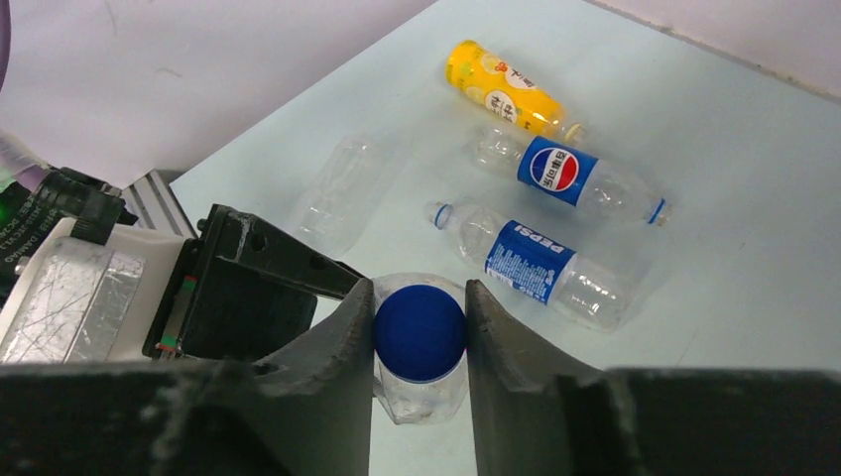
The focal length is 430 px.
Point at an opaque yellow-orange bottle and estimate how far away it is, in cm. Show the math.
Location: (501, 89)
Opposite edges: (450, 54), (578, 142)
Size in pixels = √((578 - 450)² + (142 - 54)²) = 155 px
Physical size ≈ 21.0 cm
Distance from the camera = focal length × physical size / size in pixels = 430 × 21.0 / 155 = 58.3 cm
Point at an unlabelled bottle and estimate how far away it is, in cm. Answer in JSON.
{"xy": [342, 193], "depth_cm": 58.7}
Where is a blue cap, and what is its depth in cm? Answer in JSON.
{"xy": [419, 335], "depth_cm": 12.3}
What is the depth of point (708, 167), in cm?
49.5
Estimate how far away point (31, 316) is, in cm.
12.3
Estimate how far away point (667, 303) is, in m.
0.427
